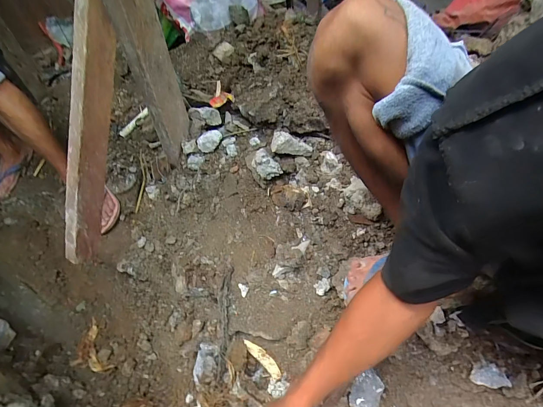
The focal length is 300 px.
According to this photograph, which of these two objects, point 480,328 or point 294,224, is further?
point 294,224

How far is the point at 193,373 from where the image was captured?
0.693 meters

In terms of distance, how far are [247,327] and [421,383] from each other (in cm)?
35.0

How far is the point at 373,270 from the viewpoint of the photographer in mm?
534

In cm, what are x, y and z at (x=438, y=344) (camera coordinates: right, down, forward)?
(26.5, 22.4, 47.0)

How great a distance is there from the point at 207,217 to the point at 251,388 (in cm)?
40.7

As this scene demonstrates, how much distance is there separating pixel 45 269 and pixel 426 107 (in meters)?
1.312

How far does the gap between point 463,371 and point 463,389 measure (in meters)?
0.028

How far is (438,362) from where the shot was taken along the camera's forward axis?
0.521 m

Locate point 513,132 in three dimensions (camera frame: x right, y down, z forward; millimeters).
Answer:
(152, -44, 186)

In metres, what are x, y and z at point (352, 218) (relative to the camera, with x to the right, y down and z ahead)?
(0.174, 0.031, 0.633)

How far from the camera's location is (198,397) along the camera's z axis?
0.658 metres

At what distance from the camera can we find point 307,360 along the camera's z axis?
0.596m

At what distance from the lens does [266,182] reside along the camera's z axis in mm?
723

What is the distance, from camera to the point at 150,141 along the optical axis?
956mm

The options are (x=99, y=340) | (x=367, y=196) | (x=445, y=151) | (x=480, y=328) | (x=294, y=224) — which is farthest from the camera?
(x=99, y=340)

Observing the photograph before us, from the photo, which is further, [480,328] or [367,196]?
[367,196]

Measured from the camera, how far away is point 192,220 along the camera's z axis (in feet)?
2.634

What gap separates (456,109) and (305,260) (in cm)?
48.2

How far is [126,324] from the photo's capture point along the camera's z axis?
936mm

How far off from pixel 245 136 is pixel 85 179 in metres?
0.393

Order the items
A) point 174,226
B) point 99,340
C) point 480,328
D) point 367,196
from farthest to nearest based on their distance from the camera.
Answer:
1. point 99,340
2. point 174,226
3. point 367,196
4. point 480,328
